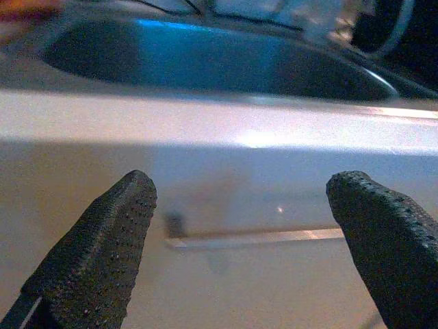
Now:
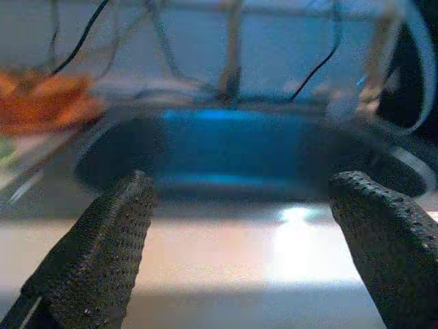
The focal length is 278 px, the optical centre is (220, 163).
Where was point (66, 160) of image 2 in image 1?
[29, 45]
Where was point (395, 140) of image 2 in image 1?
[362, 63]
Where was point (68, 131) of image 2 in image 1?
[22, 21]
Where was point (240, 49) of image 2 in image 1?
out of view
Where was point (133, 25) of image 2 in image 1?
out of view
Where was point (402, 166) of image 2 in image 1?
[368, 86]
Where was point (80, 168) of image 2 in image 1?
[46, 57]
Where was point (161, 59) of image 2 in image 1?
out of view
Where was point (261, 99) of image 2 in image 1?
[236, 17]
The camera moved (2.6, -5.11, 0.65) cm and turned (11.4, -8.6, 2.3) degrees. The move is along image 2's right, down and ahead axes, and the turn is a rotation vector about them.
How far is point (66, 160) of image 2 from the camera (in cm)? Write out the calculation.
Match in image 1: (29, 45)
Lens distortion: small
Corrected for the turn = (29, 45) rotated by (-11.4, 8.6, -2.3) degrees = (91, 119)
Parallax in y = 119 - 160 = -41 px
Pixels from centre = 119 - 163 = -44 px
Depth = (focal length · move down - pixels from centre · move ahead) / parallax = (278 · (-5.11) - (-44) · 0.65) / (-41) = (-1420.58 - (-28.6)) / (-41) = -1391.98 / (-41) = 34.0 cm
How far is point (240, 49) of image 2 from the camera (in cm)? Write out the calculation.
Match in image 1: out of view, so can't triangulate
Depth by eye ≈ 60.1 cm
